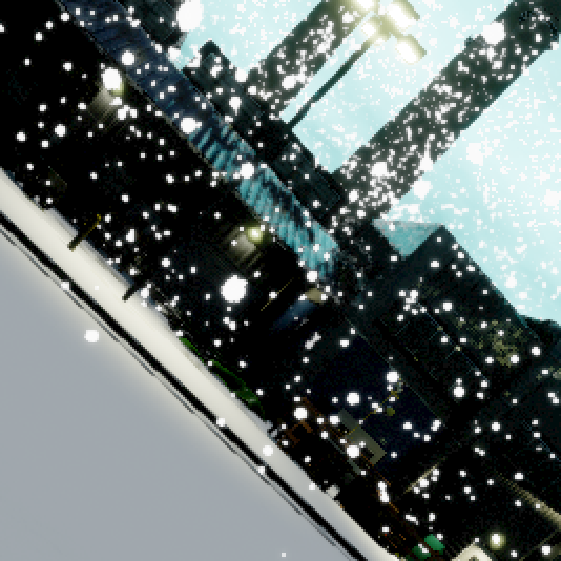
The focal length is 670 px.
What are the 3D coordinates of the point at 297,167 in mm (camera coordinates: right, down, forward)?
(522, -5618, 38404)

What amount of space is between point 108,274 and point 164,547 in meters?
17.9

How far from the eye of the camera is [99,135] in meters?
32.8

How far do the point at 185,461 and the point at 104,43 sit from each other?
2138 cm

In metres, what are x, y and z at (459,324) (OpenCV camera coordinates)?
(7.05, 2.12, 30.04)

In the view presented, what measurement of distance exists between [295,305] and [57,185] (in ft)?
52.4

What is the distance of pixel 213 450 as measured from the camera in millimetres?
12838

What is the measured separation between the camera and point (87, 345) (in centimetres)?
1110

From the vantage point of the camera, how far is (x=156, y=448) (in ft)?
30.3

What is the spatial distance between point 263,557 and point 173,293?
26186 mm

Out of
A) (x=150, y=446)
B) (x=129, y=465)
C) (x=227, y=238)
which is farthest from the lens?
(x=227, y=238)

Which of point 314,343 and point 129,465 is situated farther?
point 314,343

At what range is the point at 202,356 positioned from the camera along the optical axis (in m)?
26.1

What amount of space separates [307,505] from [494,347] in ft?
55.3

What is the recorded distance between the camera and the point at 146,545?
5864 millimetres

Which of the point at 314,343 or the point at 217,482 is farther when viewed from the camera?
the point at 314,343

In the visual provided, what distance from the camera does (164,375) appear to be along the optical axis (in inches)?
578

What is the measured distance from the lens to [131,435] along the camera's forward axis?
28.4 feet

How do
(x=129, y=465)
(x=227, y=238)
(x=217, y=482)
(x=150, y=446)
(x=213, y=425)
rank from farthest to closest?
(x=227, y=238)
(x=213, y=425)
(x=217, y=482)
(x=150, y=446)
(x=129, y=465)

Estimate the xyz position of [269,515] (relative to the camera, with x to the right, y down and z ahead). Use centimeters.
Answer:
(-17, 439, 1218)

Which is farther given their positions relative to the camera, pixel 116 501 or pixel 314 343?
pixel 314 343

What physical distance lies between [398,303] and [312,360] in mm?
4150

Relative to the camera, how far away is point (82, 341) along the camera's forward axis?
11.1m
